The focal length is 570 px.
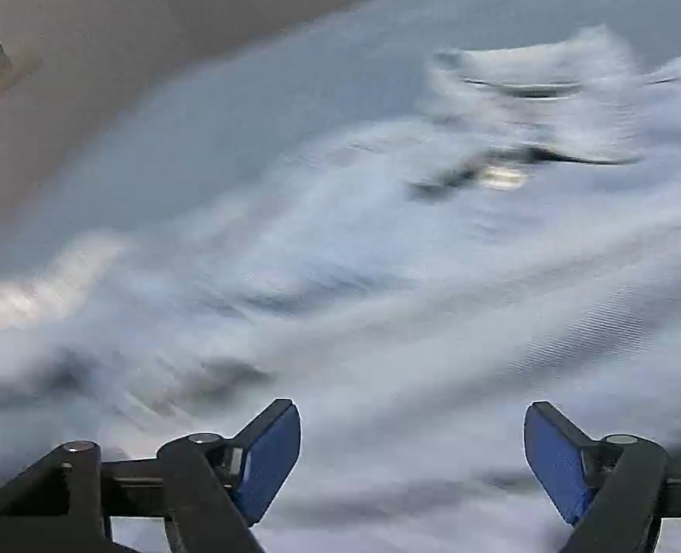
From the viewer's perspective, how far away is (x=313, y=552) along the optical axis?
216mm

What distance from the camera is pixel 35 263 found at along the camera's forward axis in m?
0.65

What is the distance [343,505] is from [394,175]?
24.3cm

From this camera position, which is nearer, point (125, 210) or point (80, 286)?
point (80, 286)

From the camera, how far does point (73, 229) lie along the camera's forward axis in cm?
68.5

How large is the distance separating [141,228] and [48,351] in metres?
0.20

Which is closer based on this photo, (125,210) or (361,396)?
(361,396)

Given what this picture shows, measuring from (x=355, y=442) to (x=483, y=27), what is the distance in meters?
0.50

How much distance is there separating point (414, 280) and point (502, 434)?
112 millimetres

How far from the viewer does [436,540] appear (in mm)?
194

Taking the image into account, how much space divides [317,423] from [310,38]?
2.353 feet

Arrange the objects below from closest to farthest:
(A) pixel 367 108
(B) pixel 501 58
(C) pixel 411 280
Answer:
(C) pixel 411 280 → (B) pixel 501 58 → (A) pixel 367 108

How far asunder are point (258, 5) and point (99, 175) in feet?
4.42

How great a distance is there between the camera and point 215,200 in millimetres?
535

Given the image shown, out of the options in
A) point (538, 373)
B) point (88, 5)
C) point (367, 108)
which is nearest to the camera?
point (538, 373)

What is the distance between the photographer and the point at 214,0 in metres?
1.95

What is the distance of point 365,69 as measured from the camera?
2.040 feet

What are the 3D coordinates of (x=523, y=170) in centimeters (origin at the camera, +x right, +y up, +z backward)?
(11.2, 6.6, -33.6)

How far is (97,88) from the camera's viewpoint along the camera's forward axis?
76.12 inches

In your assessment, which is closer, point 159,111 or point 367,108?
point 367,108

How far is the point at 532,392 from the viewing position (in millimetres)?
220

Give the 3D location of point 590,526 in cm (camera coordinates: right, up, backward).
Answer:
(3.2, -3.3, -6.5)

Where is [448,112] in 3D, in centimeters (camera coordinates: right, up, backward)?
(8.2, 12.8, -42.2)
